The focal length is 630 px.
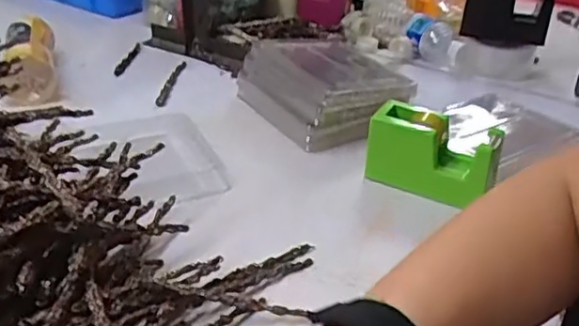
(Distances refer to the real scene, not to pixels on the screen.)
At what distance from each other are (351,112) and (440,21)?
37.1cm

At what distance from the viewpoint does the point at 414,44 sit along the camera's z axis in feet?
3.28

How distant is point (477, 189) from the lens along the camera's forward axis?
627 mm

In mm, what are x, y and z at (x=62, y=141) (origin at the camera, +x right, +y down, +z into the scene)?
(-201, -19, 568)

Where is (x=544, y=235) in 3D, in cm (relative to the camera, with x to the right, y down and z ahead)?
(13.9, 3.9, 33.7)

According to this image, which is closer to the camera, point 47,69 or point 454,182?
point 454,182

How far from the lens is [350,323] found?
314mm

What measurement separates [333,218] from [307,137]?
0.13 meters

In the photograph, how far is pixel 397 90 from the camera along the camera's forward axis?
76.6 cm

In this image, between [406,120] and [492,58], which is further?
[492,58]

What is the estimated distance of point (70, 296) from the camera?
0.46 m

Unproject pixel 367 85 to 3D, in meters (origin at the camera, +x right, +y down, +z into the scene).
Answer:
(0.093, -0.092, 0.747)

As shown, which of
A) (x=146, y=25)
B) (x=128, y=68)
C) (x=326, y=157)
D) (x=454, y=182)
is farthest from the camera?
(x=146, y=25)

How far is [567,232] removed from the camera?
0.34 m

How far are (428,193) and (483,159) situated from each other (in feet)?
0.22

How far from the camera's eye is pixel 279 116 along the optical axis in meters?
0.76

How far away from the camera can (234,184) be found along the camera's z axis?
2.162ft

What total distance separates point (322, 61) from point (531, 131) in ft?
0.91

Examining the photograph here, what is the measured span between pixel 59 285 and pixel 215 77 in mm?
482

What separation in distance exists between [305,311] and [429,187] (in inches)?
8.56

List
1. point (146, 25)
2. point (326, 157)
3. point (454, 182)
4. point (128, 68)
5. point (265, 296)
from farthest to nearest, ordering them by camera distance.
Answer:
1. point (146, 25)
2. point (128, 68)
3. point (326, 157)
4. point (454, 182)
5. point (265, 296)

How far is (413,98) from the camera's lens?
31.00 inches

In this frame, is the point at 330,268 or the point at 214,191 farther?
the point at 214,191
